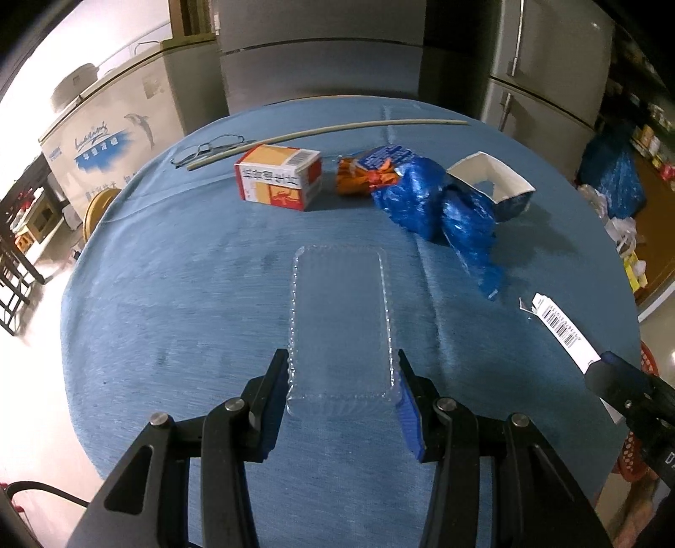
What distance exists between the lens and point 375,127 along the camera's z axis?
0.378 meters

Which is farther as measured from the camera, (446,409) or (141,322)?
(141,322)

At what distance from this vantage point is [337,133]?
36.2 cm

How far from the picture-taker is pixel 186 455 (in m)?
0.062

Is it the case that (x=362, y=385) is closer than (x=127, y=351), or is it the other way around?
(x=362, y=385)

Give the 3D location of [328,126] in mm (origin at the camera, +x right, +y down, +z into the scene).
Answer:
(-15, -280, 382)

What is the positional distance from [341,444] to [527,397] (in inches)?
5.34

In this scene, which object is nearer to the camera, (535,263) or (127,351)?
(127,351)

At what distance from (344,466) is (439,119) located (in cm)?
60.3

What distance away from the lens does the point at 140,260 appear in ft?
0.718

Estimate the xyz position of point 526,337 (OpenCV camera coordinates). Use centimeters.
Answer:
(15.2, 3.9, 16.5)

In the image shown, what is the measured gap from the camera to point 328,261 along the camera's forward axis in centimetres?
11.2

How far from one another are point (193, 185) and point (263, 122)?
0.224 meters

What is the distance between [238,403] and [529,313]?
223 mm

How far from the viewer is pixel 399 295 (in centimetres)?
19.1

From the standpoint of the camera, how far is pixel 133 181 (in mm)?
314

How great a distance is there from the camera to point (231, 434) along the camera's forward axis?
6.3 cm

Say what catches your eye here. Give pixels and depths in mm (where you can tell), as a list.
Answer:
- clear plastic tray (340, 321)
- orange wrapper (359, 177): 246 mm
- long stick (328, 129): 365 mm
- open blue-white carton (494, 181): 168 mm
- crumpled blue bag (435, 210): 188 mm
- orange-red box (279, 177): 223 mm
